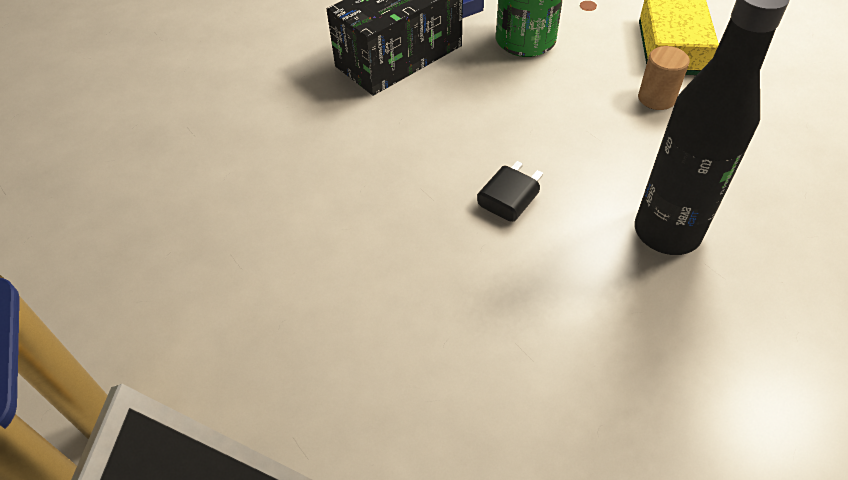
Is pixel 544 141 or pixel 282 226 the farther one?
pixel 544 141

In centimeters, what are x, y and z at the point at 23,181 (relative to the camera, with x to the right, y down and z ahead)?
(-39.1, -5.7, 66.0)

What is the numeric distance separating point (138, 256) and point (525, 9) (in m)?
0.455

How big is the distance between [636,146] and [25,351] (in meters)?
0.545

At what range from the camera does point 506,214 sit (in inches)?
23.91

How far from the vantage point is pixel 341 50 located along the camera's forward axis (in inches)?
28.60

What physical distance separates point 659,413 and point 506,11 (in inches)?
17.54

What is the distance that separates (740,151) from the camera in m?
0.495

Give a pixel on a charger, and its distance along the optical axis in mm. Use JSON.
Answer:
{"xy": [509, 192], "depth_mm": 609}

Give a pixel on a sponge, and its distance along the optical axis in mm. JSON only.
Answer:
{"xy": [679, 30], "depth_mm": 723}

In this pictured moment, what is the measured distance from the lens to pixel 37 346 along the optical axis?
39.1 cm

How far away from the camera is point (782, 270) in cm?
57.4

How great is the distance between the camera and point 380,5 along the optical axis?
701 mm

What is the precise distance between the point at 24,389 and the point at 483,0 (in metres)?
0.623

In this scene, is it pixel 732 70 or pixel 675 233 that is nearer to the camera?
pixel 732 70

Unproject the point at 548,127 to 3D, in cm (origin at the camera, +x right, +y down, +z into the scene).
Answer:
(12.7, -11.5, 69.1)

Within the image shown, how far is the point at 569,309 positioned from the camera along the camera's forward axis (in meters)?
0.555

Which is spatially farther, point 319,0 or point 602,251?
point 319,0

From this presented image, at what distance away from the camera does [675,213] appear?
0.548 meters
